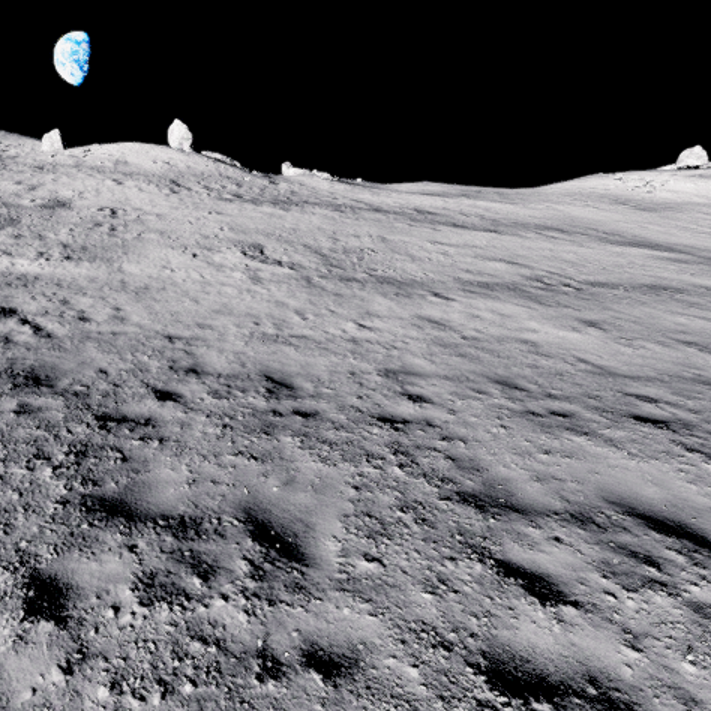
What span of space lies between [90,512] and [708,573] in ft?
19.5

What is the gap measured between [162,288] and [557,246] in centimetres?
2042

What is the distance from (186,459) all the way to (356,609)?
2.94m

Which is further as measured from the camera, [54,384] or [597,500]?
[54,384]

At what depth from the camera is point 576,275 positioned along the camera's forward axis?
19925 millimetres

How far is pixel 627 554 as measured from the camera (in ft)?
16.1

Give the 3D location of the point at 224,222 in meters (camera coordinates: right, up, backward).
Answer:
(-6.92, 6.97, -24.43)

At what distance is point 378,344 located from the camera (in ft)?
36.2

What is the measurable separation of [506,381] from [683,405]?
2.86 meters

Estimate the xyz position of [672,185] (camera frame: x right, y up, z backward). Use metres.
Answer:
(34.72, 18.88, -55.02)

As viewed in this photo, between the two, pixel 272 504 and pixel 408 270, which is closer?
pixel 272 504

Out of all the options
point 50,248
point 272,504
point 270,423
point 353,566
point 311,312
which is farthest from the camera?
point 50,248

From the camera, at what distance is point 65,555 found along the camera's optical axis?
419 centimetres

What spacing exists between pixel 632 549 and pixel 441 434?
104 inches

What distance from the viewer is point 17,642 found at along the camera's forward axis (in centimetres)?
337

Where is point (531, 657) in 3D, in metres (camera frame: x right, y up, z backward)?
(1.27, -2.21, -3.70)

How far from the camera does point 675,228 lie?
127ft

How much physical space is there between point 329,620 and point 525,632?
1.53m

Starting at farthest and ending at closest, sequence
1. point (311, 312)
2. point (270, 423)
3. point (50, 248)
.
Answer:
point (50, 248), point (311, 312), point (270, 423)

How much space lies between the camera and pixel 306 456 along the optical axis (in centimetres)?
616

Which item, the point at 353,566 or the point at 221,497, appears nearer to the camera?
the point at 353,566

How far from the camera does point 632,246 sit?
28.1 m

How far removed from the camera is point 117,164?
4173cm
